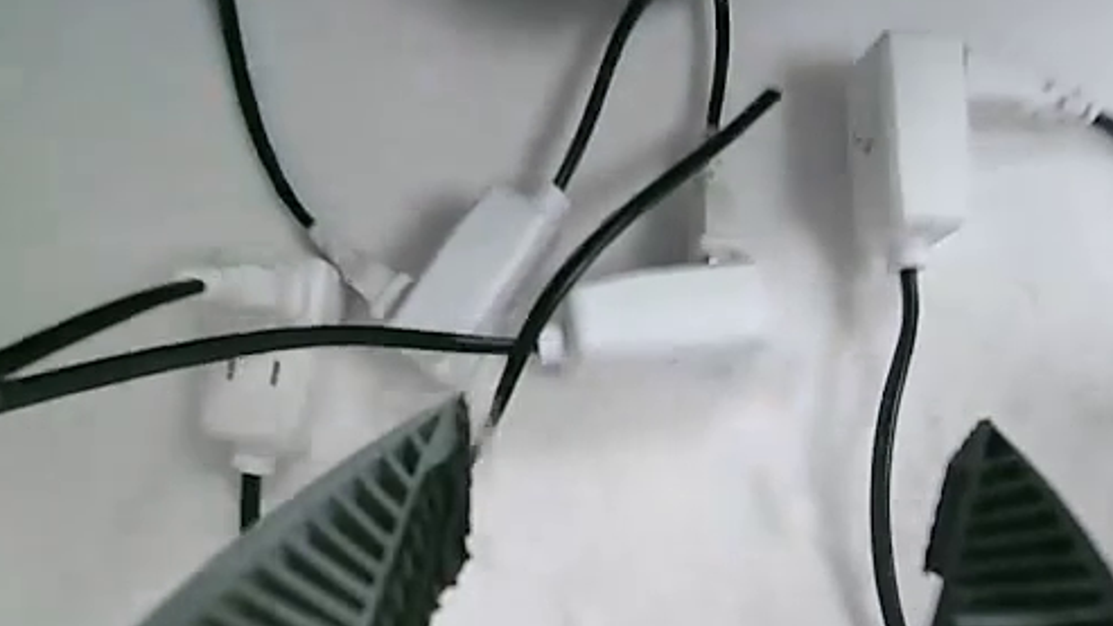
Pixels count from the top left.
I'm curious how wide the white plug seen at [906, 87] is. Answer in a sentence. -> The white plug seen at [906, 87] has a width of 3.0 centimeters.
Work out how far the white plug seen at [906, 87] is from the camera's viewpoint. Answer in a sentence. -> The white plug seen at [906, 87] appears at a camera distance of 25.5 centimeters.
